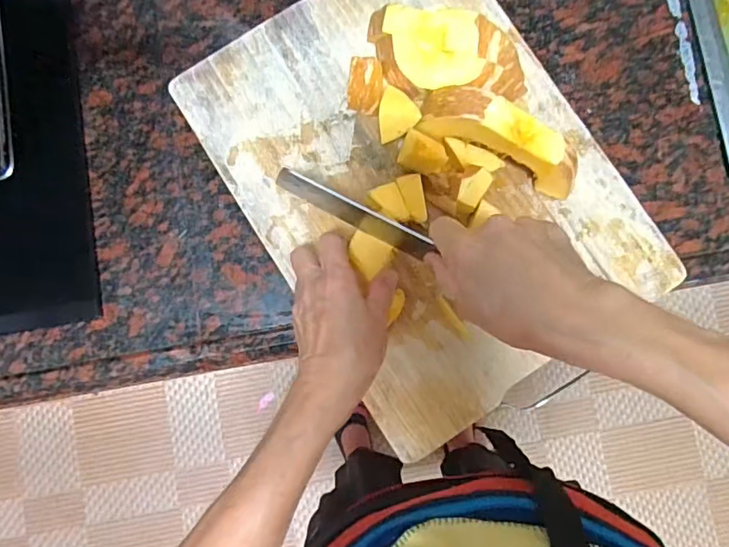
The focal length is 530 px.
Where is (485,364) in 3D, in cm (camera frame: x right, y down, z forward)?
(10.1, 7.6, 44.0)

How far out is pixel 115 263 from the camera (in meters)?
0.473

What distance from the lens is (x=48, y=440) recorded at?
124.0 cm

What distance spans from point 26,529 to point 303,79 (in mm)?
1309

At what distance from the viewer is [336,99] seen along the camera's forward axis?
0.462 m

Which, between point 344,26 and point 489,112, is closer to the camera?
point 489,112

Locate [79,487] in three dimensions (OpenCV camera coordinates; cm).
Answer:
(-66.6, 50.0, 123.7)

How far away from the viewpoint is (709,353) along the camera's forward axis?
254 millimetres

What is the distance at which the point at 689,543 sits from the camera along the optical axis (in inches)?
47.64

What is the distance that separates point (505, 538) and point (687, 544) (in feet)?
3.955

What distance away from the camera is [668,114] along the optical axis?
1.582ft

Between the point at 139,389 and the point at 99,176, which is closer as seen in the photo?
the point at 99,176

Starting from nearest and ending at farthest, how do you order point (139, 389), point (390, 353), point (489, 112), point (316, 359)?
point (316, 359)
point (489, 112)
point (390, 353)
point (139, 389)

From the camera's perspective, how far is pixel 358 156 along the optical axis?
1.503 feet

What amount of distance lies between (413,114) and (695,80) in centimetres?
27.5

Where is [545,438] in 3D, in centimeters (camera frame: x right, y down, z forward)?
(41.8, 38.3, 121.9)

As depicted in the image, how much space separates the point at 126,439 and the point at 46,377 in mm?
887

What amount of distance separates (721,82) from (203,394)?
3.733 ft

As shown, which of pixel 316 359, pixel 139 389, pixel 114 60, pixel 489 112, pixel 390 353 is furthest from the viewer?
pixel 139 389

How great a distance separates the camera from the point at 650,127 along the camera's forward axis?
48.2 cm

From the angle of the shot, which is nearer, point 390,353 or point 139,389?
point 390,353

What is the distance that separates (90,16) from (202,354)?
1.068ft

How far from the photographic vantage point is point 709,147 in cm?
48.2
